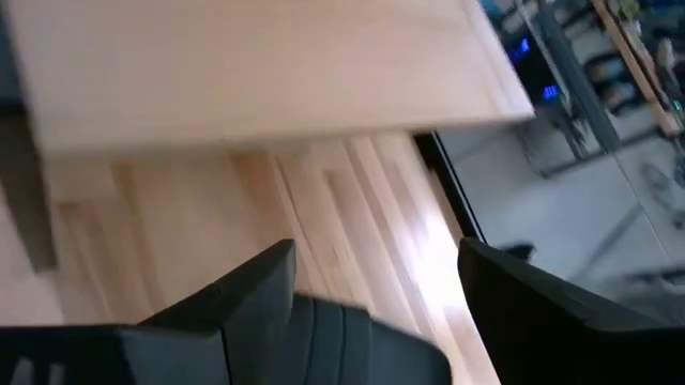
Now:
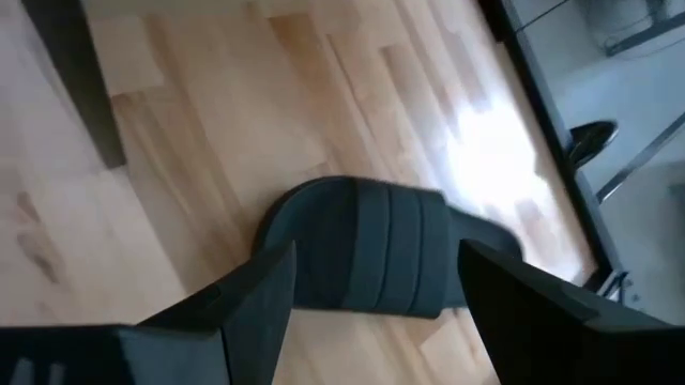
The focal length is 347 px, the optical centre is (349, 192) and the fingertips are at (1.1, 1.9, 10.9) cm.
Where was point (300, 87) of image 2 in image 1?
[247, 203]
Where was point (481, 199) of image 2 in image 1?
[415, 314]
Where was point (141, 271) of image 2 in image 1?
out of view
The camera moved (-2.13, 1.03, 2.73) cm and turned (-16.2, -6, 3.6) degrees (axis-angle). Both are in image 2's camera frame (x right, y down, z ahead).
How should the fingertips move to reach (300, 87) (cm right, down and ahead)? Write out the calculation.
Match in image 1: (247, 203)
Lens distortion: small
With the camera's turn undone = (247, 203) rotated by (16.2, 6, -3.6) degrees = (281, 109)
Shift in y = 109 - 87 = 22 px
Pixels from centre = 109 - 192 = -83 px
Depth = (focal length * move down - pixels from centre * move ahead) / shift = (347 * 1.03 - (-83) * 2.73) / 22 = (357.41 - (-226.59)) / 22 = 584 / 22 = 26.5 cm
Right of the camera = (x - centre x) * depth / focal length = (300 - 349) * 26.5 / 347 = -3.7 cm
Down from the camera = (y - centre y) * depth / focal length = (87 - 192) * 26.5 / 347 = -8.0 cm
Offset = (right, down, depth) - fingertips = (-3.7, -8.0, 26.5) - (1.1, 1.9, 10.9) = (-4.8, -9.9, 15.6) cm
Between the fingers? no
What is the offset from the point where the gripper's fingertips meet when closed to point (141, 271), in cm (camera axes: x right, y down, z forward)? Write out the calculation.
Match in image 1: out of view, so can't triangulate
Depth: about 20.0 cm
Right of the camera = (x - centre x) * depth / focal length = (141 - 349) * 20.0 / 347 = -12.0 cm
Down from the camera = (y - centre y) * depth / focal length = (271 - 192) * 20.0 / 347 = 4.6 cm
Offset = (right, down, depth) - fingertips = (-12.0, 4.6, 20.0) - (1.1, 1.9, 10.9) = (-13.1, 2.7, 9.1) cm
Between the fingers? no
